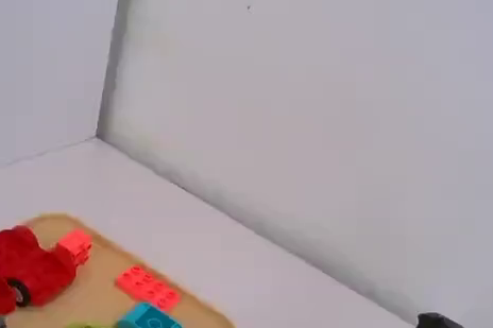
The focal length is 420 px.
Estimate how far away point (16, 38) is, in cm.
48.7
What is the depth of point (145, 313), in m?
0.390
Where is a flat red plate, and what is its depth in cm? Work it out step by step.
Location: (149, 289)
Endpoints: (121, 273), (175, 306)
Apparent size = √((175 - 121)² + (306 - 273)²) = 63 px
Actual size ≈ 6.6 cm
Distance from the camera = focal length · actual size / apparent size = 420 · 6.6 / 63 = 44.0 cm
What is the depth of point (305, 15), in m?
0.506
